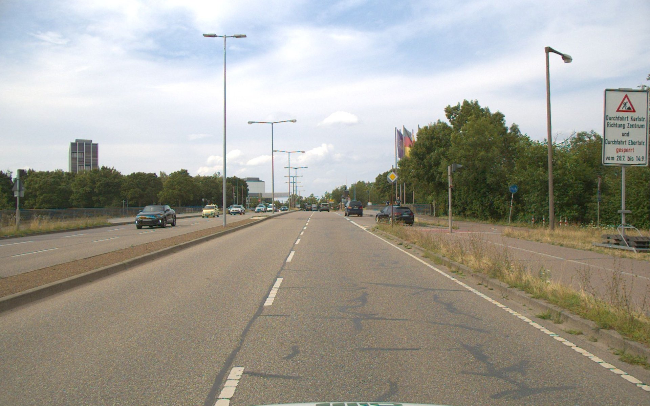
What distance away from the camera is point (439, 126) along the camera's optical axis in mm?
48278

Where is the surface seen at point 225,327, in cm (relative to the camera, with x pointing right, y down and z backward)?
(-131, 152, -680)

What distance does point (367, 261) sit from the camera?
14511 mm

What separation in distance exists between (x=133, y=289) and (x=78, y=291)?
2.94ft

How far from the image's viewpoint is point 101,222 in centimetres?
4239

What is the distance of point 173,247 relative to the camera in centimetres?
1624

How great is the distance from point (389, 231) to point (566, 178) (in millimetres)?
17647

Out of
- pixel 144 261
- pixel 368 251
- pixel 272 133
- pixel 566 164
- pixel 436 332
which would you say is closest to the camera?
pixel 436 332

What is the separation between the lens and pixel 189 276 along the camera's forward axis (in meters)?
11.2

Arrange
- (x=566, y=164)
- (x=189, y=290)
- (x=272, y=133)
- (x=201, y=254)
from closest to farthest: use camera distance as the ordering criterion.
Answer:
1. (x=189, y=290)
2. (x=201, y=254)
3. (x=566, y=164)
4. (x=272, y=133)

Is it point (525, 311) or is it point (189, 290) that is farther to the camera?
point (189, 290)

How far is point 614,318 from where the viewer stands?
6565mm

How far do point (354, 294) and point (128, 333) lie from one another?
394 cm

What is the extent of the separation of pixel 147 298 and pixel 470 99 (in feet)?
143

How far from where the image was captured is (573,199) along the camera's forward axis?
3818 cm

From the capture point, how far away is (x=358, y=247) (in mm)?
18463

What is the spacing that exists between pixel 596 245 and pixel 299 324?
12196 mm

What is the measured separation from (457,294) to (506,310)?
4.58ft

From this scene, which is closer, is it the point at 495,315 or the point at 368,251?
the point at 495,315

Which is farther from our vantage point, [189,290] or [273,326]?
[189,290]

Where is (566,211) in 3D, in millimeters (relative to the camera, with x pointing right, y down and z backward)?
(16022, 774, -37111)

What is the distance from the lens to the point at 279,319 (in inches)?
286

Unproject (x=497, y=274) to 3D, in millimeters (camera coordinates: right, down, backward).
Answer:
(3187, 1366, -10446)
